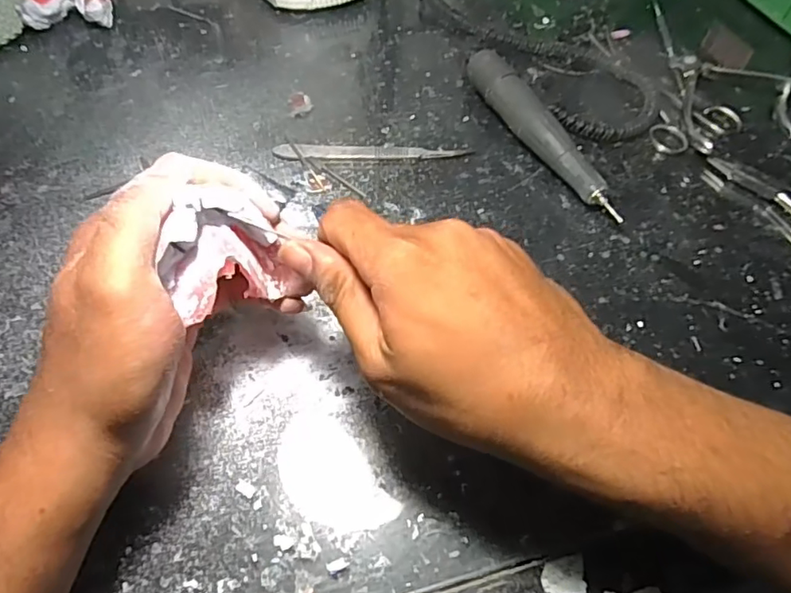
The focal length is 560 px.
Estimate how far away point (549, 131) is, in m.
0.373
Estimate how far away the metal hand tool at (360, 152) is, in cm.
38.7
